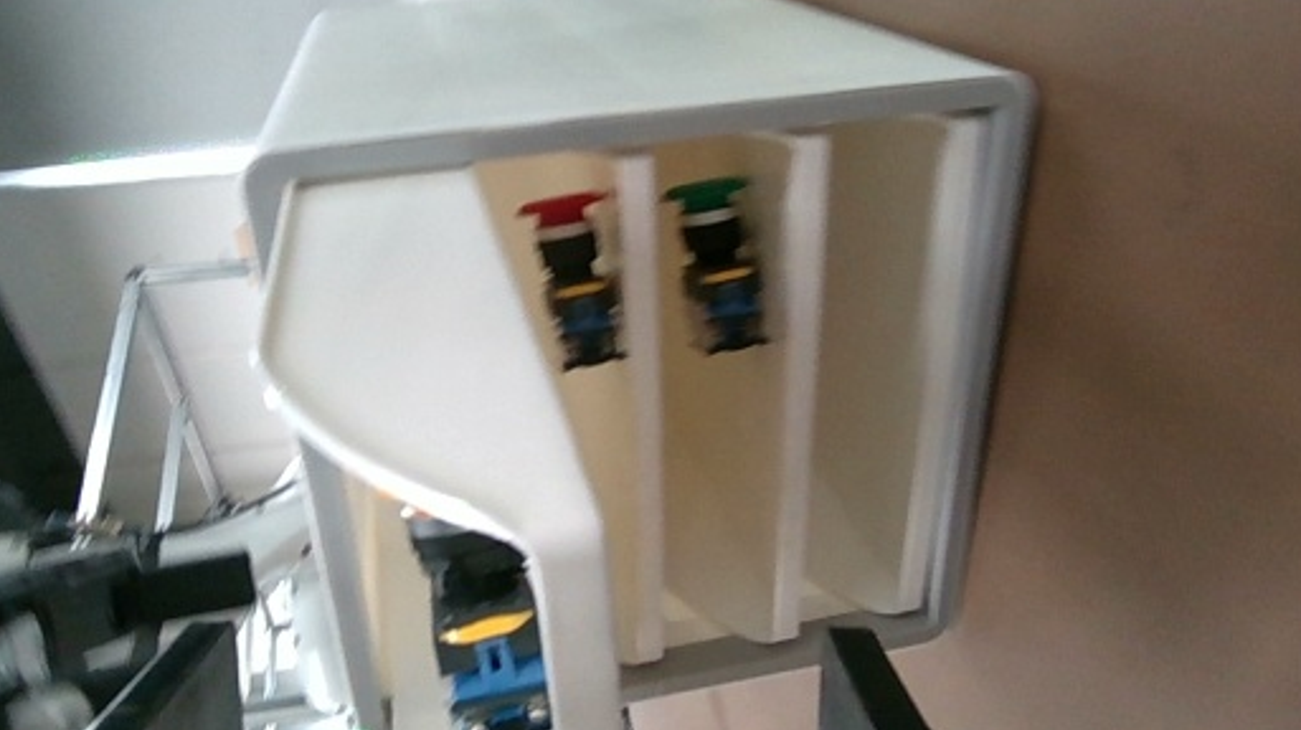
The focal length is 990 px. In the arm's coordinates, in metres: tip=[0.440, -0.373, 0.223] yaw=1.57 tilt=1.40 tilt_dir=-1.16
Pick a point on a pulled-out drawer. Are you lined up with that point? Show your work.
Pulled-out drawer: at (508, 452)
Going straight down, the gripper lands: right of the image
Offset right in the image ≈ -0.050 m
Offset up in the image ≈ 0.010 m
Image right, in the arm's axes = (cos(yaw), sin(yaw)) = (cos(1.57), sin(1.57)) = (0.001, 1.000)
Image up, in the arm's axes = (-sin(yaw), cos(yaw)) = (-1.000, 0.001)
Move = offset right × image right + offset up × image up = -0.050 × (0.001, 1.000) + 0.010 × (-1.000, 0.001) = (-0.010, -0.050) m
Goal = tip + move = (0.440, -0.373) + (-0.010, -0.050) = (0.430, -0.423) m
Distance to move = √((-0.010)² + (-0.050)²) = 0.051 m
Lined up (within 0.02 m)? 0.051 ≥ 0.02, so no
